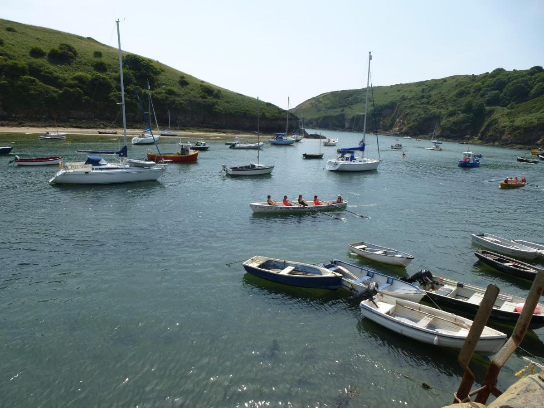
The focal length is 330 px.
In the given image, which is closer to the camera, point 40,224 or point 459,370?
point 459,370

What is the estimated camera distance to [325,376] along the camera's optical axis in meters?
12.6

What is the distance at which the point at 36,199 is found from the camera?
33.2 meters

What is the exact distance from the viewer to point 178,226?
28.1 meters

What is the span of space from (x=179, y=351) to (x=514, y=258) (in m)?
23.6

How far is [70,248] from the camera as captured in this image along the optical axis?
74.3 feet

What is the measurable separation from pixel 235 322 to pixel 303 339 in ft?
10.8

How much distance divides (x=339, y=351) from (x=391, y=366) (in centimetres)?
209

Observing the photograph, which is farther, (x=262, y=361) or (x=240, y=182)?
(x=240, y=182)

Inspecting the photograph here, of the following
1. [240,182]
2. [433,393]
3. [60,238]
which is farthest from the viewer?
[240,182]

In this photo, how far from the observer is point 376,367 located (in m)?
13.3

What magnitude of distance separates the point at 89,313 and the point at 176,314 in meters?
3.98

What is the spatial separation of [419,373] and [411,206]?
1096 inches

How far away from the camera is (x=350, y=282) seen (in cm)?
1833

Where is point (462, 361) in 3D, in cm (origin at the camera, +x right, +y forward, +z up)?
(618, 1085, -511)

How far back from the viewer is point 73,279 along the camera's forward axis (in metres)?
18.6

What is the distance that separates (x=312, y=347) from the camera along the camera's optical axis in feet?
46.4

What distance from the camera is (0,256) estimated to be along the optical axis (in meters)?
20.8

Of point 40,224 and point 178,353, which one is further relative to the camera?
point 40,224

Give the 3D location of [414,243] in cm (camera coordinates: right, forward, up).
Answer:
(1141, 2678, -314)

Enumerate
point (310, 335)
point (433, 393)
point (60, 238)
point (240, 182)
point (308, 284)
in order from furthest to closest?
point (240, 182) > point (60, 238) > point (308, 284) > point (310, 335) > point (433, 393)

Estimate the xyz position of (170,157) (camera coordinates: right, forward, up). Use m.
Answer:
(-18.52, 60.88, 8.37)

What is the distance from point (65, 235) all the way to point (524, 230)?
39.3 metres
